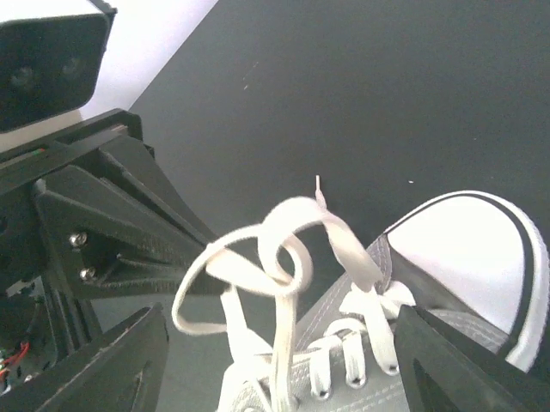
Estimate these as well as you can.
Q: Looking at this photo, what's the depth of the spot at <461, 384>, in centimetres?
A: Approximately 6.2 centimetres.
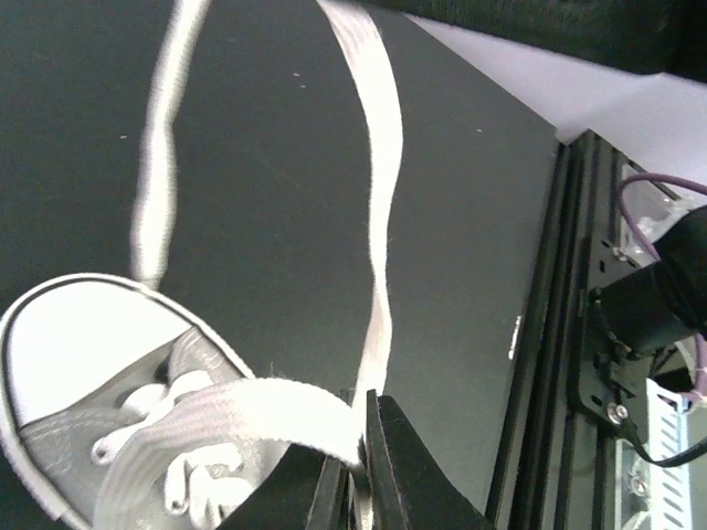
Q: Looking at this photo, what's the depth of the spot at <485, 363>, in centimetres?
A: Approximately 30.9 centimetres.
